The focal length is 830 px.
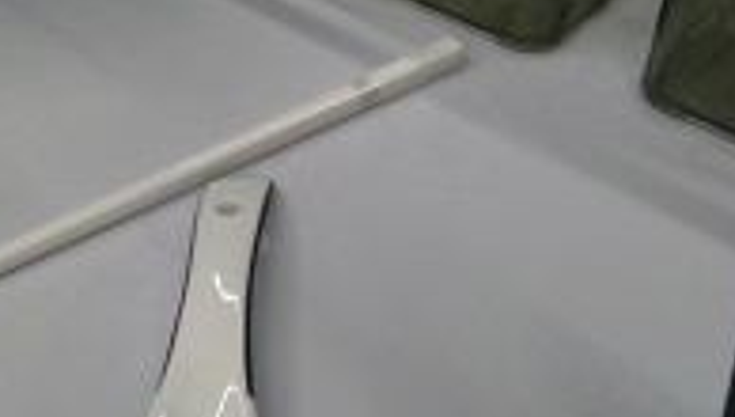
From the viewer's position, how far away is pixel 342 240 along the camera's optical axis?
0.193 m

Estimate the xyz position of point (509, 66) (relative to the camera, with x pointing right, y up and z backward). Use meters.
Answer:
(0.038, 0.039, -0.235)

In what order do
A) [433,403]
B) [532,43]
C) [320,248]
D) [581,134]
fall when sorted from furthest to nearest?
[532,43], [581,134], [320,248], [433,403]

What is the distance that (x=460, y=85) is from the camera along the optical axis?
0.230 meters

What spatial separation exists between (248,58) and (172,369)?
0.382 feet

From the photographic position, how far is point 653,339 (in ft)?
0.566

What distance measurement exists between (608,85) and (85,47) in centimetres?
15.4

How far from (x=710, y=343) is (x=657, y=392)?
0.016 meters

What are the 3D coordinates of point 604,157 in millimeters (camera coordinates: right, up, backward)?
(56, 12, -209)

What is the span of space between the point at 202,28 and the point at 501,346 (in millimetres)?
143

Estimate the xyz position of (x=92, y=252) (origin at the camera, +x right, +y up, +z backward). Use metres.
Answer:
(-0.067, -0.011, -0.193)

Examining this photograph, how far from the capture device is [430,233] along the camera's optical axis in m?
0.194

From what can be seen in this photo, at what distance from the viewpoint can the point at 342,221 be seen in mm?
197

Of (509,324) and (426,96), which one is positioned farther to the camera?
(426,96)

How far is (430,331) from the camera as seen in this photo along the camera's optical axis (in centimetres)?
17.5

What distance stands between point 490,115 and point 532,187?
0.028 metres

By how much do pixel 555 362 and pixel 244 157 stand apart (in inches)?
3.66

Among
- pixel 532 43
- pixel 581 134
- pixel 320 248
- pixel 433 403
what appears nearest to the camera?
pixel 433 403

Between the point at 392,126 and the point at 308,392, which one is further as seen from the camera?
the point at 392,126

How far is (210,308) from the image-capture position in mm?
164

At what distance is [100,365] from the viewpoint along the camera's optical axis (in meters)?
0.170

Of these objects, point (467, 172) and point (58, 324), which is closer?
point (58, 324)

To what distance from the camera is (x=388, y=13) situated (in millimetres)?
255
